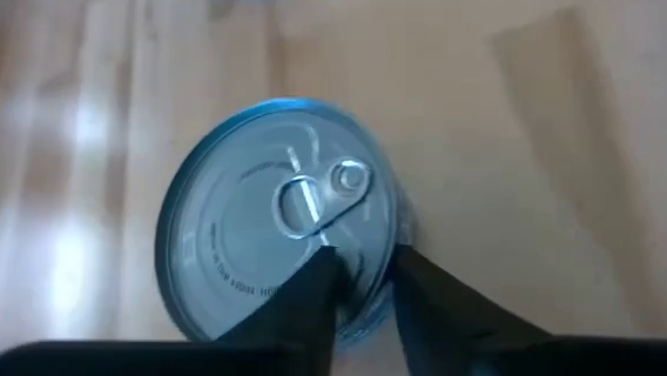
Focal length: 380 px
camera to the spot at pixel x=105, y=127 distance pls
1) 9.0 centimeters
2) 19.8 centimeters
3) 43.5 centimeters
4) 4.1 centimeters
2
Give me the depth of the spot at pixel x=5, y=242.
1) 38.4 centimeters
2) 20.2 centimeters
2
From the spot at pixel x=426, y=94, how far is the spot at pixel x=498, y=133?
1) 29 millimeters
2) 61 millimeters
1
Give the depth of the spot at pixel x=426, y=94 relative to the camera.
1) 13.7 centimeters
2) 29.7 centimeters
1
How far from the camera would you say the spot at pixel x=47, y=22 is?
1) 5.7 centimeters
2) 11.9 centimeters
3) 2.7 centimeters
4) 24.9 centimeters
4
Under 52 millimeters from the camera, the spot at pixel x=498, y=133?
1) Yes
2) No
2
